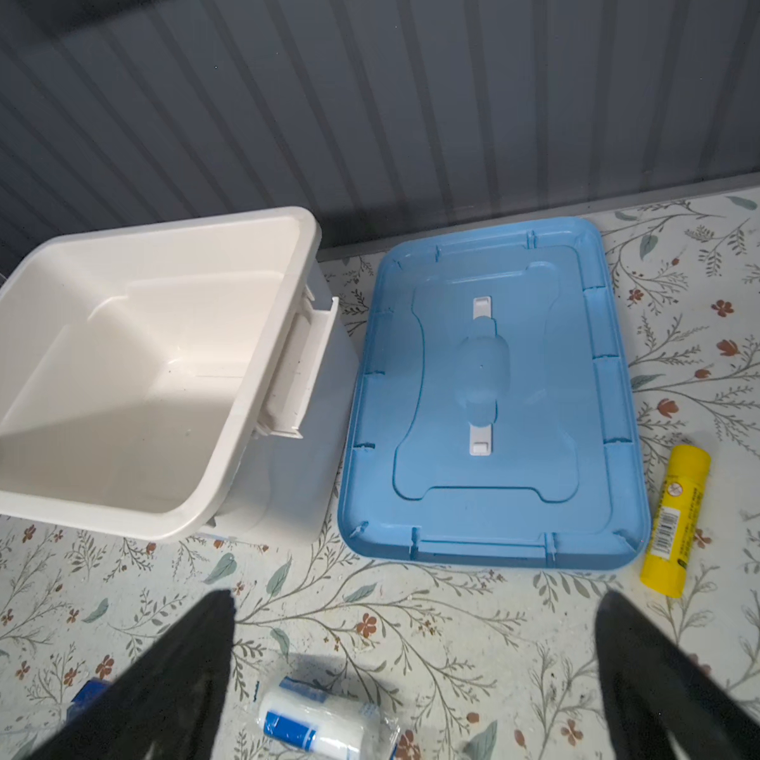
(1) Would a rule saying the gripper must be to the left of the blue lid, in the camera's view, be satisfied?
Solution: yes
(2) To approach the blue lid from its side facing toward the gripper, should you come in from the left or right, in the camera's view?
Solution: left
